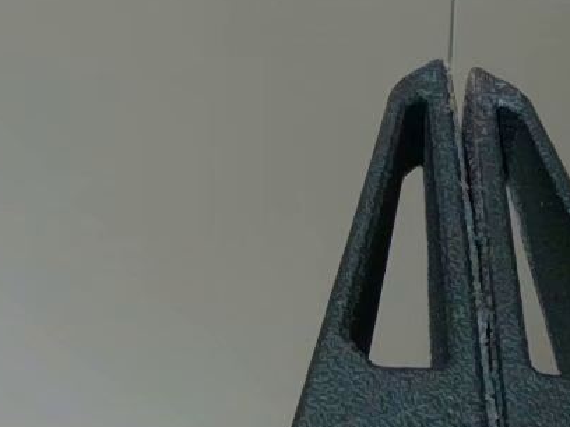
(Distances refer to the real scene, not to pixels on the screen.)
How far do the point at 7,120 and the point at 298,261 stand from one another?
0.145 m

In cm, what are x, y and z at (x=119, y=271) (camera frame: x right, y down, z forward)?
(-8.3, 2.8, 47.9)

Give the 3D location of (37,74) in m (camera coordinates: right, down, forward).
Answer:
(-0.102, -0.059, 0.387)

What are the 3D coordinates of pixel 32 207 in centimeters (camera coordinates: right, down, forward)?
(-12.0, -0.4, 45.6)

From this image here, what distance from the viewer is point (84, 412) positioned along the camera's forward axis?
0.605 m

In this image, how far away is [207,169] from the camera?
403 millimetres

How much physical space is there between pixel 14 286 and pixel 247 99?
213 mm

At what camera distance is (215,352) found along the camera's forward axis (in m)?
0.514

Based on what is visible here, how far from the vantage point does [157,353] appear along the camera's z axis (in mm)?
531

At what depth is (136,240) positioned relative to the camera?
455mm

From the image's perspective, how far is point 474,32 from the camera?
1.031 feet

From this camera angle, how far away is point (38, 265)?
1.614ft

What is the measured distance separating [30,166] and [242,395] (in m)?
0.193

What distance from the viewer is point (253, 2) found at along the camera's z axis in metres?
0.329

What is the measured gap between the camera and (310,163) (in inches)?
15.05
